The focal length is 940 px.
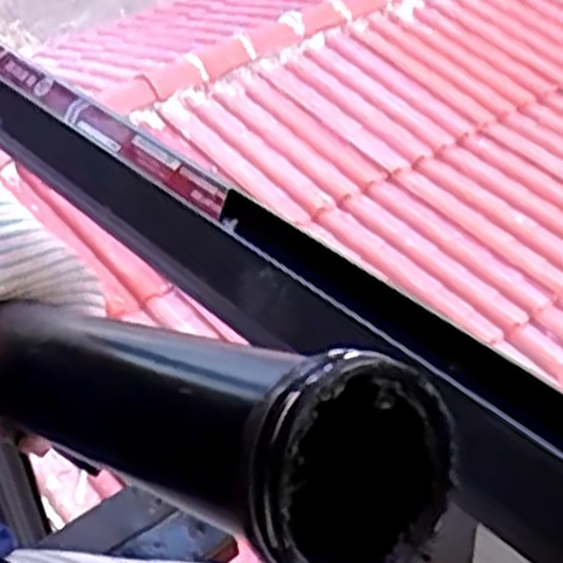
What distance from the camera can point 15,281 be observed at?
1.340ft

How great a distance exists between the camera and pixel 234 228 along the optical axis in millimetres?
737

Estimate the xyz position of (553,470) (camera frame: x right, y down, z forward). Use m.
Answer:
(0.155, 0.108, 0.546)

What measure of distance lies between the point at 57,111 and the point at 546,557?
0.61 meters

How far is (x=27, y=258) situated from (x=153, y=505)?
0.28m

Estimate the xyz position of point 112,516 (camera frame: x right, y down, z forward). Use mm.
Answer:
(-115, 161, 633)

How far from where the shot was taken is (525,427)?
0.56 metres

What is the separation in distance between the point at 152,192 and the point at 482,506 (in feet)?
1.29

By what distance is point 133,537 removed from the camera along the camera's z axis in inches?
24.54

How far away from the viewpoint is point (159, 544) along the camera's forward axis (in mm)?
617

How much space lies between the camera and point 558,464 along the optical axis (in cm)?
54.4

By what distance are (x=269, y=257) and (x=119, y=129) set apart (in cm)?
26.2

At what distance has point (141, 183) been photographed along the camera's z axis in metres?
0.81

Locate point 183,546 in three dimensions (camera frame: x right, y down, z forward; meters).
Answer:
(-0.065, 0.176, 0.616)

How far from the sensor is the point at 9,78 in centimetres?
99.4

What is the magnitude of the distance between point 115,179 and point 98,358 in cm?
53.2

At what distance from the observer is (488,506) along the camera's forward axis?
556mm
